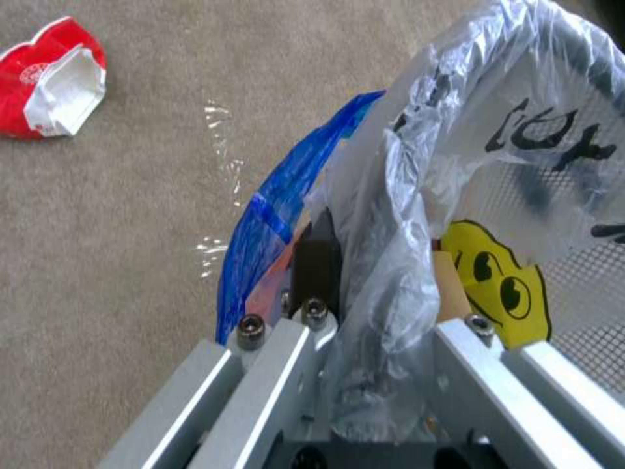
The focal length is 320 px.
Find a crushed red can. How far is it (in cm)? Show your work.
Position in the image: (53, 73)
Edges: (53, 22), (53, 135)
Span in the image = 135 - 22 = 113 px
Actual span ≈ 13.0 cm
Depth = focal length × actual span / span in the image = 320 × 13.0 / 113 = 36.8 cm
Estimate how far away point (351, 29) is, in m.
0.719
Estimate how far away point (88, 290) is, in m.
0.348
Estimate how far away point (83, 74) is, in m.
0.391
